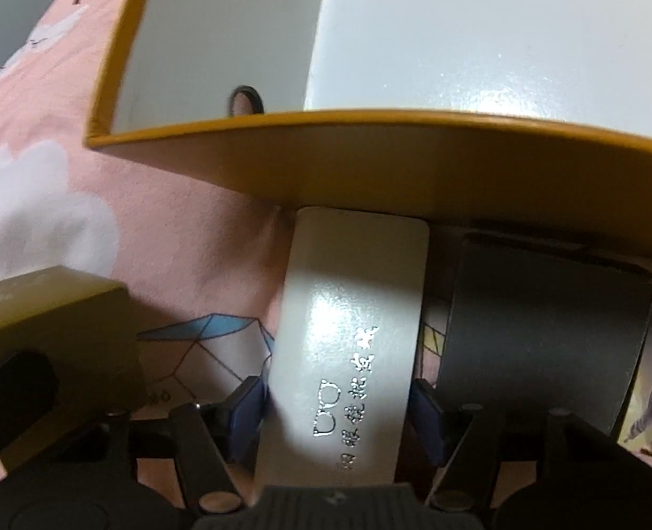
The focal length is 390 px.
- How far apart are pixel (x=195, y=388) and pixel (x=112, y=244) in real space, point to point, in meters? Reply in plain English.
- The distance from pixel (x=195, y=388) to pixel (x=112, y=244) is 0.054 m.
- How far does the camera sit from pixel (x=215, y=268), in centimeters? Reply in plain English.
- The depth of pixel (x=215, y=268) is 12.5 cm.
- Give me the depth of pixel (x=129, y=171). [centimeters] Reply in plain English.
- The camera is separated from pixel (x=129, y=171) by 11.4 cm.
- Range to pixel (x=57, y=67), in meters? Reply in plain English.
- Measured from the camera, pixel (x=57, y=67) is 0.126 m away.
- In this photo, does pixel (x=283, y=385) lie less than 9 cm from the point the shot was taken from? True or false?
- false
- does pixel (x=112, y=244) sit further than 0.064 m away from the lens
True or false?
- true
